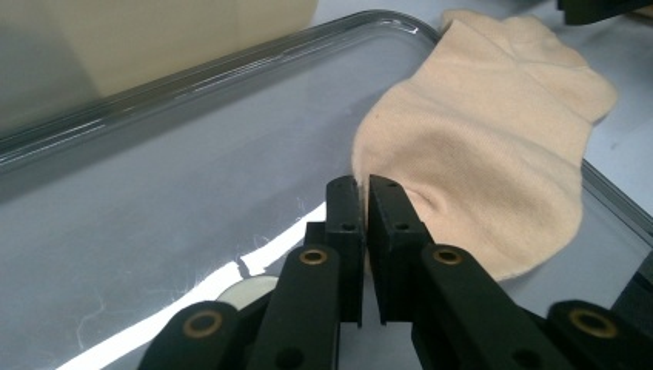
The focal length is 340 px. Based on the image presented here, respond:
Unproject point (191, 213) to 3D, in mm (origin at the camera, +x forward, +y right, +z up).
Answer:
(114, -46, -10)

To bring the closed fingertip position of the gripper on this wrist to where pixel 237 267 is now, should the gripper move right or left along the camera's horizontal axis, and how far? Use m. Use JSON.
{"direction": "left", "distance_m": 0.038}

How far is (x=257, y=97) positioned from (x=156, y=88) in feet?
0.130

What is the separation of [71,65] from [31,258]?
0.061 m

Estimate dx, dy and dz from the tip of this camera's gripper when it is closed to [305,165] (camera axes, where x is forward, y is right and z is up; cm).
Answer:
(1.6, -1.8, 1.5)

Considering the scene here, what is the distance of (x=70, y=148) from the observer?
11.8 centimetres

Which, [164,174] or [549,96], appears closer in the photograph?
[164,174]

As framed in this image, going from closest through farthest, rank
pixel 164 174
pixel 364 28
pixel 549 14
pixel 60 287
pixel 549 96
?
pixel 60 287
pixel 164 174
pixel 549 96
pixel 364 28
pixel 549 14

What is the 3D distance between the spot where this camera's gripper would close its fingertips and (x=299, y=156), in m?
0.033

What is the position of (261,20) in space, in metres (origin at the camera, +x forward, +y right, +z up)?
(0.143, -0.028, 0.070)

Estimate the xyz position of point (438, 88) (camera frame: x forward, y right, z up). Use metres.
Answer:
(0.141, 0.047, 0.041)

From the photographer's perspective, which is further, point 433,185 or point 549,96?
point 549,96

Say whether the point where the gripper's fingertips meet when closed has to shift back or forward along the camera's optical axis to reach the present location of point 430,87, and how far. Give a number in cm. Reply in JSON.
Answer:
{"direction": "forward", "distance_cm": 2.8}

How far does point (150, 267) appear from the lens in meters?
0.103

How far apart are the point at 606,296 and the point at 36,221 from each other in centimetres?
19.7

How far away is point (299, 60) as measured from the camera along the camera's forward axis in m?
0.156

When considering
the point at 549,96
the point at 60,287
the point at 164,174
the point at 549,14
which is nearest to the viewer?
the point at 60,287

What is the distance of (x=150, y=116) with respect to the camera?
12.9cm

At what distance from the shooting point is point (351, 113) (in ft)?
0.479

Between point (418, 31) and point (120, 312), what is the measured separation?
0.180 metres

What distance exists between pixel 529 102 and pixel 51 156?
0.189m

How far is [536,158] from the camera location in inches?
4.71

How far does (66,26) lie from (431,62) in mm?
138

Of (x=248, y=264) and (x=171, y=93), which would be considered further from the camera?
(x=171, y=93)

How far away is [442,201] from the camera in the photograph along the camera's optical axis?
0.358ft

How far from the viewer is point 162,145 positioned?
12.4 cm

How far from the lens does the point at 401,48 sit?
0.561 ft
